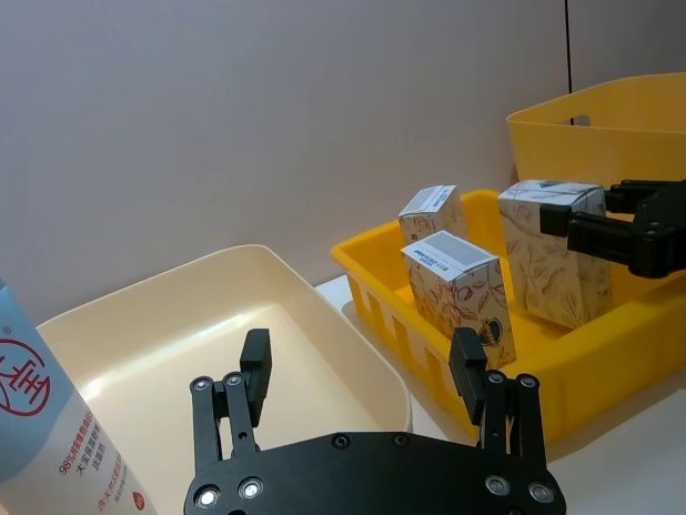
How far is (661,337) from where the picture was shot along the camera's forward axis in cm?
24.7

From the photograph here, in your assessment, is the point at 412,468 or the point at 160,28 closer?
the point at 412,468

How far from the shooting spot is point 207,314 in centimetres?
46.4

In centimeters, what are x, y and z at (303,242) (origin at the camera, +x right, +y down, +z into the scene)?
(-4.4, -1.7, 49.5)

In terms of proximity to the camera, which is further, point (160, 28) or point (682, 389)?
point (160, 28)

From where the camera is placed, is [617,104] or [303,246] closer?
[303,246]

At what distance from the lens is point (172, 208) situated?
0.433 meters

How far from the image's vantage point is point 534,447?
0.137m

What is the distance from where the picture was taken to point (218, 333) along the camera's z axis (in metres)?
0.460

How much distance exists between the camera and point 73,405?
21.7 centimetres

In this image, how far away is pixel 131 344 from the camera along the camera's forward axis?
1.441 ft

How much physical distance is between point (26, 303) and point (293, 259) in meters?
0.263

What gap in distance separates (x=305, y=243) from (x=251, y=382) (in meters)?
0.340

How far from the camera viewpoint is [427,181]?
0.528 metres

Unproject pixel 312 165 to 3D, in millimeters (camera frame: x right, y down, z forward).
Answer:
(-33, -98, 470)

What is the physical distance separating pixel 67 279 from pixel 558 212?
0.430 m

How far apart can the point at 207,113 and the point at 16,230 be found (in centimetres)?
20.1

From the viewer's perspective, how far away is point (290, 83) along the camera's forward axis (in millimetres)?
435

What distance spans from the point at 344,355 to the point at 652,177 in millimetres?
295

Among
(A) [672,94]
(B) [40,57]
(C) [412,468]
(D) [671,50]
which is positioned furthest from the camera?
(D) [671,50]

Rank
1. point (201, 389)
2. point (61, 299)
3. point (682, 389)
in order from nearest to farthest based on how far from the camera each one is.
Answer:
point (201, 389) → point (682, 389) → point (61, 299)

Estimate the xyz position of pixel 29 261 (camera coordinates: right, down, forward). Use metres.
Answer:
(-0.291, 0.004, 0.403)

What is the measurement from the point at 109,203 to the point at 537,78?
0.511 metres
